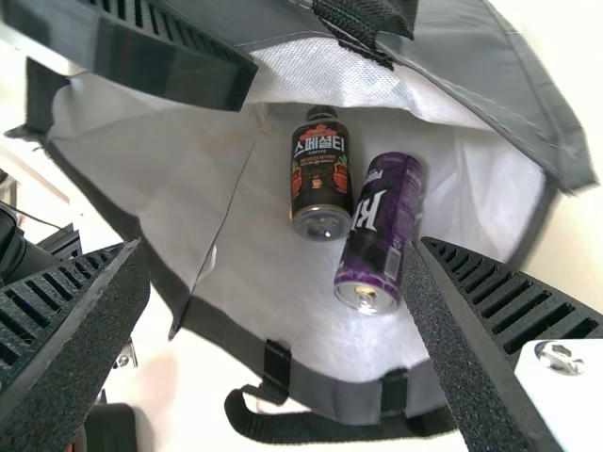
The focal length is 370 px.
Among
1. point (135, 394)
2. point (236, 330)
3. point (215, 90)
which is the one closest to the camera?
point (215, 90)

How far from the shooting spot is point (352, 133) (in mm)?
452

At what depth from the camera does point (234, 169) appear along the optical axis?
0.362 m

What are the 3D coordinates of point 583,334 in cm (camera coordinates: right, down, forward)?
(5.4, 2.1, 7.0)

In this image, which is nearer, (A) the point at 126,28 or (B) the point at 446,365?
(B) the point at 446,365

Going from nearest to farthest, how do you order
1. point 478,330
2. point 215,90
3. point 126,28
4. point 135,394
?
1. point 478,330
2. point 126,28
3. point 215,90
4. point 135,394

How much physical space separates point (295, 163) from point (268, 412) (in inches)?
9.28

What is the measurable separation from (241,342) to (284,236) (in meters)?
0.124

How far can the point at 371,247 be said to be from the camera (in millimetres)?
305

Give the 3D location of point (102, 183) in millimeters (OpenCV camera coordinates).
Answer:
(-112, -24, 206)

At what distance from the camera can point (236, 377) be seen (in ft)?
1.116

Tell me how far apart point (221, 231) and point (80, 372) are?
227 millimetres

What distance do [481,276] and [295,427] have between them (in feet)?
0.866

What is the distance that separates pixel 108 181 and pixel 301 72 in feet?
0.417

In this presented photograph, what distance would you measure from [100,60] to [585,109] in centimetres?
46.7

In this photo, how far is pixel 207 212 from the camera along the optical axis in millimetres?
295

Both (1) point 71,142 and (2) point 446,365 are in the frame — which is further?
(1) point 71,142

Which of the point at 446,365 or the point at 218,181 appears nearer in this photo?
the point at 446,365

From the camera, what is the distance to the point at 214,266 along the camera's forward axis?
0.895 feet

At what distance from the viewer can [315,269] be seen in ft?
1.123

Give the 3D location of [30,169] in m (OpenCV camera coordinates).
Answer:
(-0.633, -0.130, 0.853)

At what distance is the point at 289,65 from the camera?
6.47 inches

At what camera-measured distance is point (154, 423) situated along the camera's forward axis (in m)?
0.338
